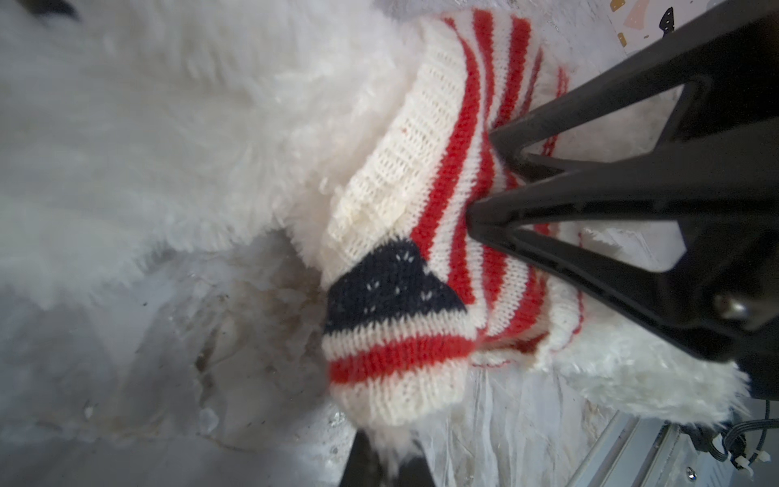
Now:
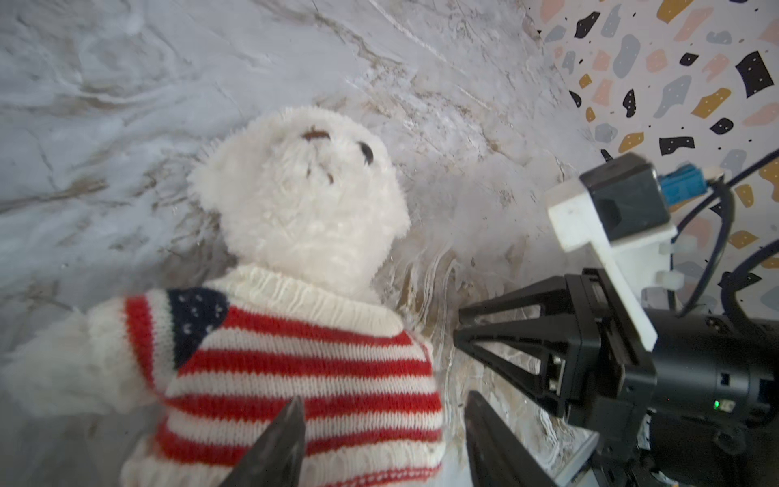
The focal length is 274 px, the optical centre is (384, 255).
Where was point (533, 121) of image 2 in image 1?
[577, 29]
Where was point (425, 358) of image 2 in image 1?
moved
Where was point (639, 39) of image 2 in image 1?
out of view
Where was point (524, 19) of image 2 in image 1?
out of view
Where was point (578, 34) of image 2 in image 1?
out of view
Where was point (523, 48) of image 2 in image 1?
out of view
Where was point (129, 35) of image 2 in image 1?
out of view
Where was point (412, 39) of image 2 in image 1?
out of view
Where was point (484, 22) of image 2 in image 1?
out of view
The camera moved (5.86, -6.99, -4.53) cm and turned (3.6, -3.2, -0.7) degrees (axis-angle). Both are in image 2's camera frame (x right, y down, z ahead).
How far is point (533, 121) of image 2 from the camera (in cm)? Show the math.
In image 1: (577, 29)
Lens distortion: small, but non-square pixels can throw off triangulation
Depth ≈ 42.8 cm
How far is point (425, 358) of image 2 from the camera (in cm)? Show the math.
In image 1: it moved, so can't triangulate
Depth ≈ 16.4 cm
